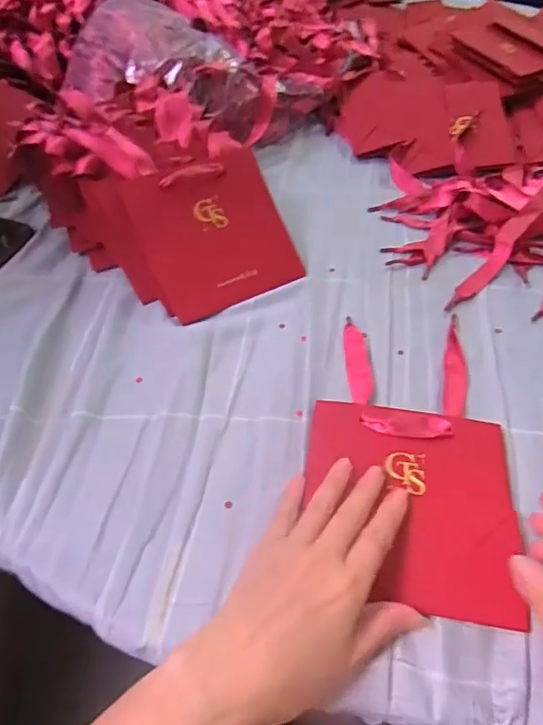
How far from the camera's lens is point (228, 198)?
0.483 meters

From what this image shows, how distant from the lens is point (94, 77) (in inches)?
25.08

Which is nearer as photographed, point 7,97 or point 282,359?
point 282,359

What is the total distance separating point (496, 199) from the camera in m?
0.542

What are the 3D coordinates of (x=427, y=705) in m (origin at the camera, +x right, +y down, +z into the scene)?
(0.084, 0.183, 0.279)

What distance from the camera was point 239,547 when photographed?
1.099 ft

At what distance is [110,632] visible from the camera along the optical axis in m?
0.302

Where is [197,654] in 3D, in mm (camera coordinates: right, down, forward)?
(-36, 142, 254)

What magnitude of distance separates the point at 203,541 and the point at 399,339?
23.8 cm

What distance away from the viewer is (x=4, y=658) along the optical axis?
91.9 centimetres

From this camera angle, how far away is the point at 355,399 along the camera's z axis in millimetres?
405

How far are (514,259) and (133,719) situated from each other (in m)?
0.494

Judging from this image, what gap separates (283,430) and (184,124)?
1.063 feet

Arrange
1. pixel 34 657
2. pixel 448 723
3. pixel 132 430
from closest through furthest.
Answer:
1. pixel 448 723
2. pixel 132 430
3. pixel 34 657

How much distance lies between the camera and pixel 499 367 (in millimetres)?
430

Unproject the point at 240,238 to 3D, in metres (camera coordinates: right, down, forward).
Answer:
(-0.030, -0.119, 0.485)

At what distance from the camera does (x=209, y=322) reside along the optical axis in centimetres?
45.9

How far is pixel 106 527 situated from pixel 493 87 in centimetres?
67.4

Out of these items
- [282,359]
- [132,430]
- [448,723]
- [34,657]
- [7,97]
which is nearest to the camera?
[448,723]

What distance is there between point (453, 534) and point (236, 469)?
15.1 cm

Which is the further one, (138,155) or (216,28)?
(216,28)

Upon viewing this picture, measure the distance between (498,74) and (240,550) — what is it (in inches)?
27.84

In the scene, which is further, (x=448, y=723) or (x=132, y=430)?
(x=132, y=430)
